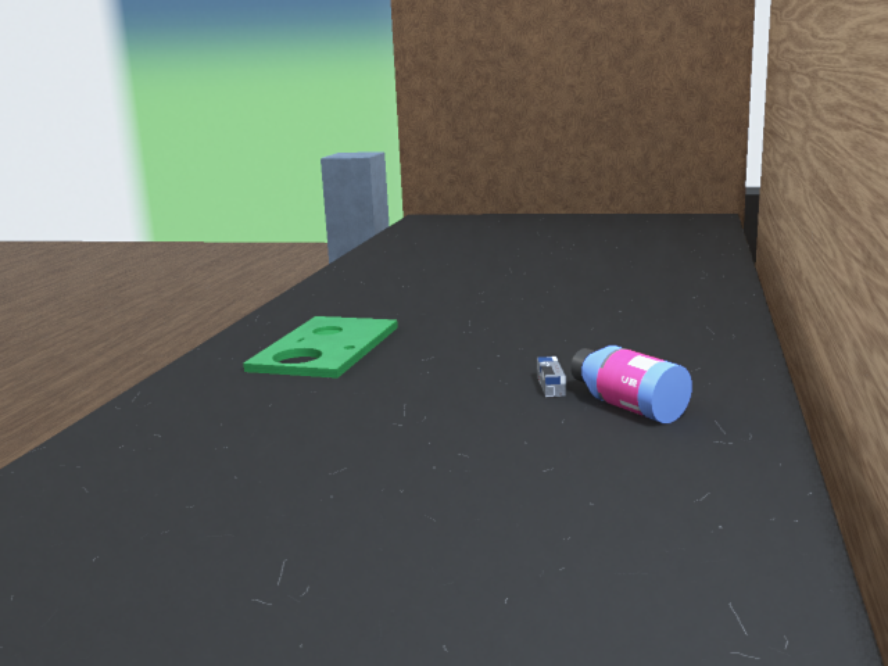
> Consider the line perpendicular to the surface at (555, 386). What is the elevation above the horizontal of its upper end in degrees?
0°
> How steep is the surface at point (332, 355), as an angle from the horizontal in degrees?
0°
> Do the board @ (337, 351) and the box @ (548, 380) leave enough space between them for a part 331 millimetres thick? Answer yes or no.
no
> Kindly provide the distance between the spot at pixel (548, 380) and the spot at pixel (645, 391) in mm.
104 millimetres
